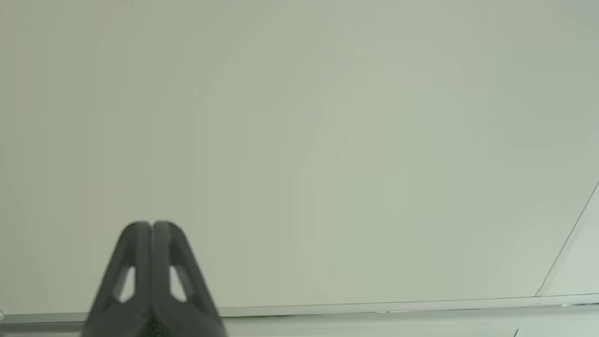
- further back: point (229, 70) or point (245, 214): point (245, 214)
- 3D dist point (121, 74) to point (172, 210) (mm): 233
- point (323, 33) camera range (mm): 683
- camera depth of point (172, 210) (mm): 760
- point (132, 32) camera depth (mm): 615
- point (121, 74) depth value (mm): 637
- distance from point (245, 214) to point (323, 33) (mm): 297
